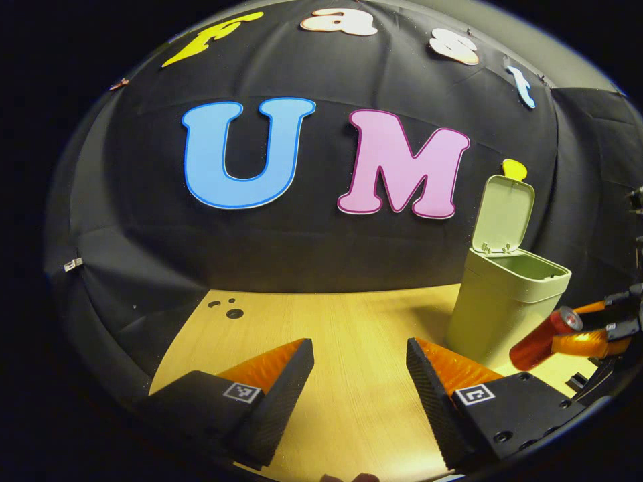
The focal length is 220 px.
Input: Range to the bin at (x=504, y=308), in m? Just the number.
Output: 0.26
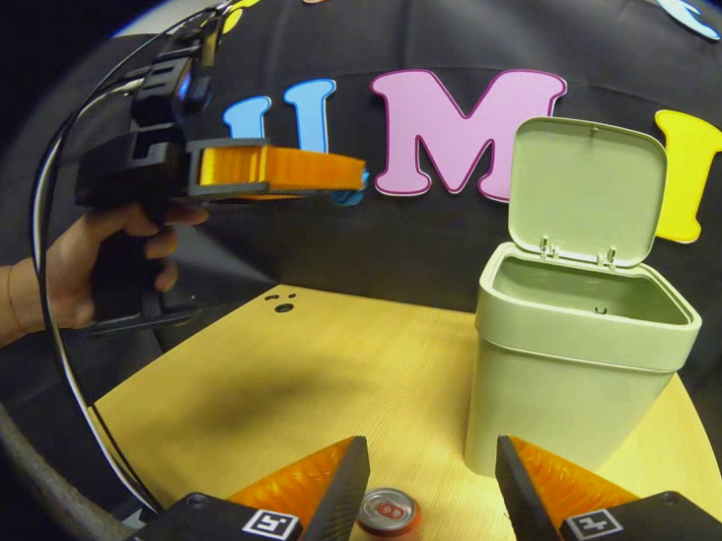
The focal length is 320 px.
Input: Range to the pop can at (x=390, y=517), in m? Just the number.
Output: 0.19
